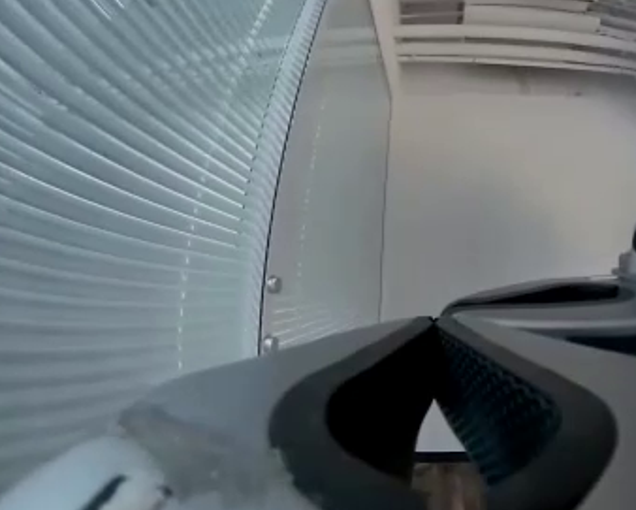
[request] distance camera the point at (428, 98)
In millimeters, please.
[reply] 1442 millimeters
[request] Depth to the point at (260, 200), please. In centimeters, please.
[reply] 48 centimeters
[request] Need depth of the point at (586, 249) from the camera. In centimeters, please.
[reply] 114 centimeters
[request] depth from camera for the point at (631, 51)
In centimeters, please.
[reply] 71 centimeters
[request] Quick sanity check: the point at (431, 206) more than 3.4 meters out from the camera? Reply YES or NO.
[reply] NO
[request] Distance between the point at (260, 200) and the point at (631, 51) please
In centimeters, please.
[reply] 224 centimeters
